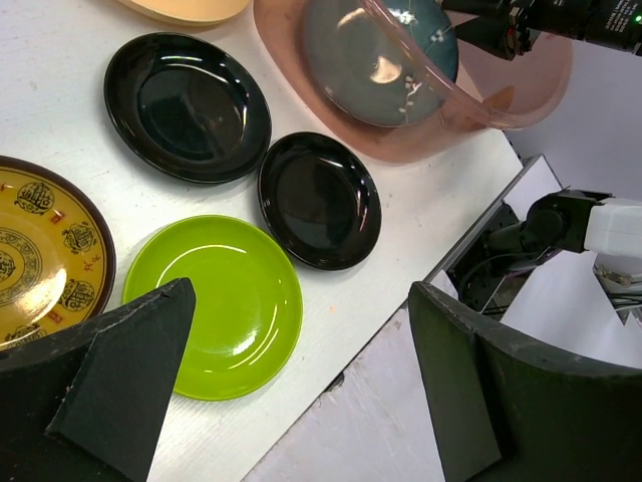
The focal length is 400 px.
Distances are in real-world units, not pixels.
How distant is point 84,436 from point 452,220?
52.4 cm

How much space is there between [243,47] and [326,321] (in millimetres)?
306

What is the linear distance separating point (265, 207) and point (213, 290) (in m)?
0.090

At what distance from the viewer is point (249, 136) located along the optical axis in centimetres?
38.4

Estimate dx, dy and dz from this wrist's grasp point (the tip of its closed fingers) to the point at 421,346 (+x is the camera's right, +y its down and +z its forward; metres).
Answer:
(0.042, 0.017, -0.018)

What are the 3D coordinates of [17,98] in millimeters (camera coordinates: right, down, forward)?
(-226, -111, 297)

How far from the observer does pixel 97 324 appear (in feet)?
0.321

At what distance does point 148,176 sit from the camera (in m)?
0.335

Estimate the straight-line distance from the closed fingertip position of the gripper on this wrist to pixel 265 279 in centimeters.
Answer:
21.6

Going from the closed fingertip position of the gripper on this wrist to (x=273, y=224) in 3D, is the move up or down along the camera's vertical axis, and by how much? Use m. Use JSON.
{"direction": "up", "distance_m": 0.036}

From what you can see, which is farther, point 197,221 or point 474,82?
point 474,82

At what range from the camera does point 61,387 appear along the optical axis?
0.074 meters

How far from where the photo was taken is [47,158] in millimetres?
298

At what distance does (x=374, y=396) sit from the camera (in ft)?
1.310

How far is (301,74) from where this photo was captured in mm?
458

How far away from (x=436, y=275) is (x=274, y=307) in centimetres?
23.1

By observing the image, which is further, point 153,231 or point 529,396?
point 153,231

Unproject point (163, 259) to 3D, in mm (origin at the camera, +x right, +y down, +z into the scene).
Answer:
(-121, 12, 316)

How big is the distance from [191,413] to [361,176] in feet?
0.958

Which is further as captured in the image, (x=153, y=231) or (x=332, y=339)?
(x=332, y=339)

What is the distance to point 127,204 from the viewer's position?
0.320 m

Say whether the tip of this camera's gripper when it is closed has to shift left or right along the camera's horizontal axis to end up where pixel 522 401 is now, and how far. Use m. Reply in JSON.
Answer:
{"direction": "right", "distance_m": 0.041}

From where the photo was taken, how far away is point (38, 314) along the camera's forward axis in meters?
0.268

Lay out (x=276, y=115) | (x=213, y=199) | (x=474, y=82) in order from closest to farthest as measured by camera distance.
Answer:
(x=213, y=199)
(x=276, y=115)
(x=474, y=82)

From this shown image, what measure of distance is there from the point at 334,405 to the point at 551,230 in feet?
1.033

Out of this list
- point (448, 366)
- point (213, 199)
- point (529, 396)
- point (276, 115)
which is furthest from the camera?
point (276, 115)

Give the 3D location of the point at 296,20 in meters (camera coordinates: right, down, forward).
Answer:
(-0.020, -0.262, 0.458)
